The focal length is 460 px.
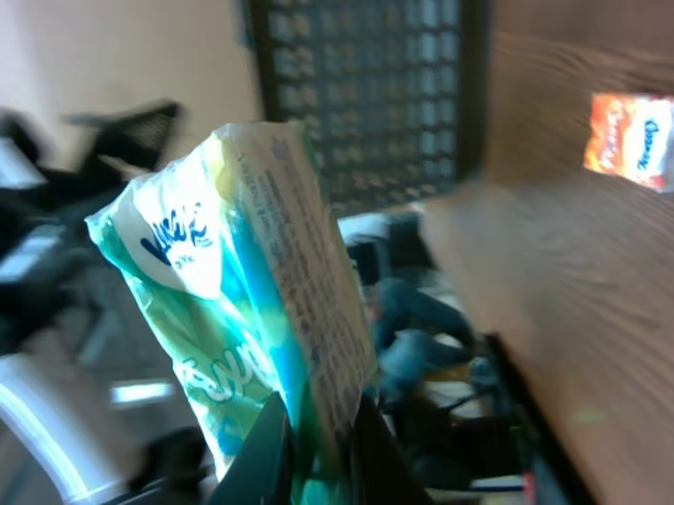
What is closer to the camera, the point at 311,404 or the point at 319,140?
the point at 311,404

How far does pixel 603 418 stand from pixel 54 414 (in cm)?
49.8

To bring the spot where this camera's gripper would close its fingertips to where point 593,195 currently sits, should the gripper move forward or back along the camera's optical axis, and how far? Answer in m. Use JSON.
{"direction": "forward", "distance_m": 0.275}

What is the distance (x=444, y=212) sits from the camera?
79.8cm

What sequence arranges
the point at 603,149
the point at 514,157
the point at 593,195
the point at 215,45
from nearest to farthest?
the point at 603,149 → the point at 593,195 → the point at 514,157 → the point at 215,45

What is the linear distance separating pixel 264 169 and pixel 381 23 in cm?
48.3

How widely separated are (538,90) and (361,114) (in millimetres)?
191

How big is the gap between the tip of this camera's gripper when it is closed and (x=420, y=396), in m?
0.454

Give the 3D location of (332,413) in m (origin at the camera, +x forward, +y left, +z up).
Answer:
(0.079, 0.001, -0.028)

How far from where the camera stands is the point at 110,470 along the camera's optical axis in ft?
1.482

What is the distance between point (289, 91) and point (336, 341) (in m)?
0.469

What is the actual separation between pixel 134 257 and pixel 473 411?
0.514 m

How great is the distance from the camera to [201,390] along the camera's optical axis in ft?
0.322

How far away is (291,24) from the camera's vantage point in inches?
18.81

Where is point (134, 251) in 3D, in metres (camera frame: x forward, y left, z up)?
(0.091, 0.041, 0.000)

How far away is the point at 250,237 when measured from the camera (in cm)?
7.2

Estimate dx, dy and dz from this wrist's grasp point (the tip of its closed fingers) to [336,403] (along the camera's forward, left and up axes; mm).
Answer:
(-14, -2, 8)

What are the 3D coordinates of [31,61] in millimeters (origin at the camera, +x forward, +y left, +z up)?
(1258, 864, 542)

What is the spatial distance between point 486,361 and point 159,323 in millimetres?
563

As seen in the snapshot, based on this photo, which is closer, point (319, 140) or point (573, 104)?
point (573, 104)

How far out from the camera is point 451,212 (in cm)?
76.0

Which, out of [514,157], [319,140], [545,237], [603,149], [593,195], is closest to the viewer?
[603,149]

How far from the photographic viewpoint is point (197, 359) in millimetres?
96

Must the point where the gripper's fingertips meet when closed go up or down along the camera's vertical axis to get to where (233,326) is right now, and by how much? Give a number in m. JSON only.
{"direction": "up", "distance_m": 0.020}

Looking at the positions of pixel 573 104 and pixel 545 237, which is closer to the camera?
pixel 573 104

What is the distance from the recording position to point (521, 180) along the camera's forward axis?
49.6 centimetres

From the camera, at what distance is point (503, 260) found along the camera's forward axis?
56.7 centimetres
